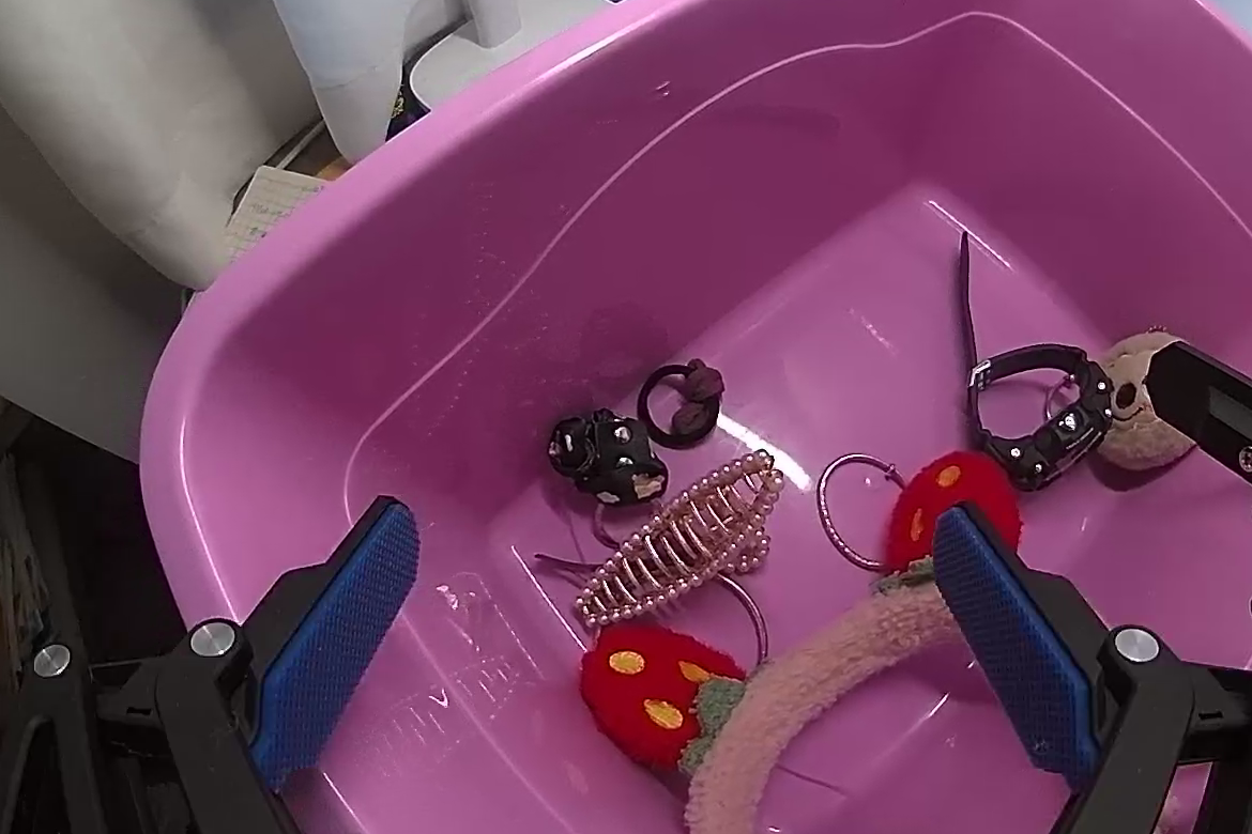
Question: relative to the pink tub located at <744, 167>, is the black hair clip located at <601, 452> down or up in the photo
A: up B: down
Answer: B

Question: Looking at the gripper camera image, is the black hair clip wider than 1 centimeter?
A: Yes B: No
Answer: A

